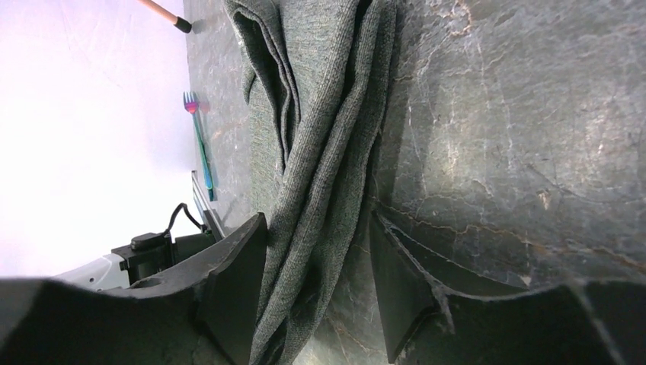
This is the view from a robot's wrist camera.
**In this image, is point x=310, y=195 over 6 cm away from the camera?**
Yes

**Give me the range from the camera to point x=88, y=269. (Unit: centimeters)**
Estimated at 42.9 cm.

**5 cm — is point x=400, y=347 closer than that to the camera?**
No

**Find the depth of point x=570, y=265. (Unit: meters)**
Maybe 0.083 m.

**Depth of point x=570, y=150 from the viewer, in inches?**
3.1 in, roughly.

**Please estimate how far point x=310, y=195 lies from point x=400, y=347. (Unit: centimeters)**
About 7.1 cm, straight-line.

